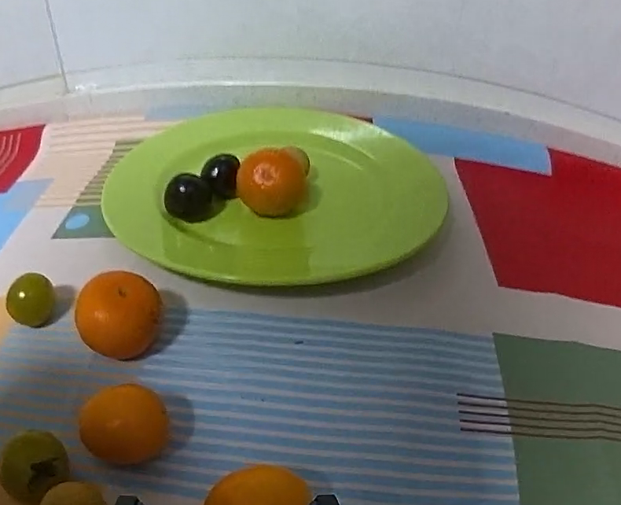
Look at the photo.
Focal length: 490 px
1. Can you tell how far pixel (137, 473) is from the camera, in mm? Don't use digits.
One hundred sixty-one millimetres.
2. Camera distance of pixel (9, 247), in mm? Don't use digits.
Two hundred seventy-six millimetres.
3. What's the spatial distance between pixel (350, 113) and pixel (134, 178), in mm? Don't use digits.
One hundred eighty-four millimetres.
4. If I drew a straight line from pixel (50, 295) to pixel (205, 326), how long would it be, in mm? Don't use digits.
Eighty-one millimetres.
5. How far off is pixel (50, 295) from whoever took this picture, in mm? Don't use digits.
Two hundred seventeen millimetres.
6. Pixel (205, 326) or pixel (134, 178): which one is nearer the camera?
Pixel (205, 326).
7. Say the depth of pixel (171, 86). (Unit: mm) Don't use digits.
Three hundred eighty-eight millimetres.
